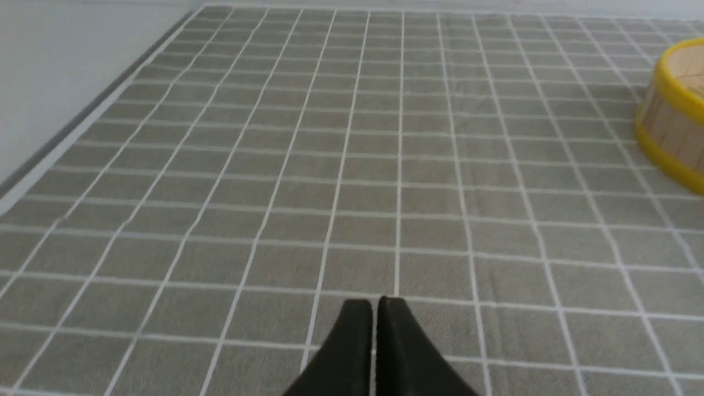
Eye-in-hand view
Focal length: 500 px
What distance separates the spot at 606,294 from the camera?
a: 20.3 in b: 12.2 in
b
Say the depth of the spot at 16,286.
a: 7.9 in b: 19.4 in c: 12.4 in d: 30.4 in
c
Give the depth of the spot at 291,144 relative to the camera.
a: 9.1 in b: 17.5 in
b
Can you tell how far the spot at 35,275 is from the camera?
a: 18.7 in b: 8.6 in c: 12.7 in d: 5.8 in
c
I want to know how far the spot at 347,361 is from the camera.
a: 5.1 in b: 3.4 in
b
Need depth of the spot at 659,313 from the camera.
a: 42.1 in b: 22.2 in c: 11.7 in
c
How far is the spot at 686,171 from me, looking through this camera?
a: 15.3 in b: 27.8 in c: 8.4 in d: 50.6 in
a
